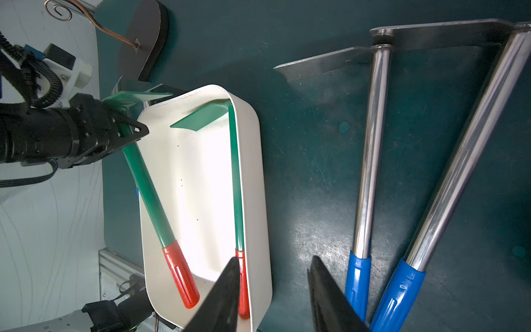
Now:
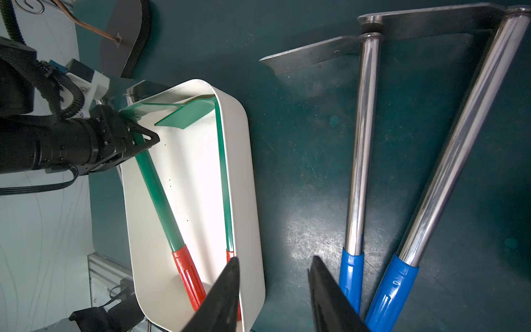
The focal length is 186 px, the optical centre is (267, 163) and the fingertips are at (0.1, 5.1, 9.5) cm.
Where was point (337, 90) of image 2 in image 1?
[347, 97]
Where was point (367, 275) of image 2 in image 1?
[373, 279]
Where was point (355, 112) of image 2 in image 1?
[365, 119]
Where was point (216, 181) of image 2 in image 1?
[227, 181]
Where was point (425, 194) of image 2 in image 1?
[433, 201]
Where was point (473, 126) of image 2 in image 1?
[481, 136]
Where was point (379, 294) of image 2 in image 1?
[385, 297]
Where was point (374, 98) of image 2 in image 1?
[383, 106]
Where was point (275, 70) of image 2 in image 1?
[288, 77]
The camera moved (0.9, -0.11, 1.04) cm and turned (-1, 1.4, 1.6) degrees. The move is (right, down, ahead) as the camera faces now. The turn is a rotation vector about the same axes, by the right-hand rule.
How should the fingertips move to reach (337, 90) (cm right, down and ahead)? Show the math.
In image 1: (347, 97)
Lens distortion: small
Without the rotation = (347, 97) rotated by (1, -1.4, -1.6) degrees = (340, 92)
Parallax in x = 340 - 337 = 3 px, too small to triangulate
Depth ≈ 25.0 cm
Right of the camera ≈ 9.3 cm
Down from the camera ≈ -9.1 cm
Offset = (right, down, depth) - fingertips = (9.3, -9.1, 25.0) - (0.1, 5.1, 9.5) = (9.2, -14.2, 15.5) cm
Between the fingers? no
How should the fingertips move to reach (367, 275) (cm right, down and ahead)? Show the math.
In image 1: (373, 279)
Lens distortion: small
Without the rotation = (373, 279) rotated by (1, -1.4, -1.6) degrees = (369, 270)
Parallax in y = 270 - 275 = -5 px, too small to triangulate
Depth ≈ 24.5 cm
Right of the camera ≈ 13.0 cm
Down from the camera ≈ 13.8 cm
Offset = (right, down, depth) - fingertips = (13.0, 13.8, 24.5) - (0.1, 5.1, 9.5) = (12.9, 8.7, 15.0) cm
Between the fingers? no
